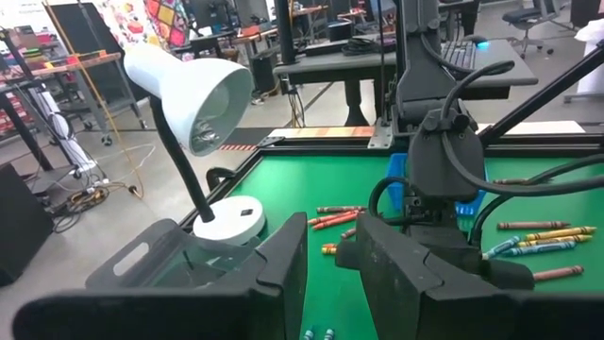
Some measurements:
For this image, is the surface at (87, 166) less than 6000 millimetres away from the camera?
Yes.
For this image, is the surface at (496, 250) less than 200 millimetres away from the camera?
No.
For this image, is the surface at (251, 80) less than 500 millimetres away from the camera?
Yes.
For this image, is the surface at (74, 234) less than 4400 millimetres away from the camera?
Yes.
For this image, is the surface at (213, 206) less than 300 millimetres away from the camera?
No.
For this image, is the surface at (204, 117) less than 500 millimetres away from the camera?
Yes.
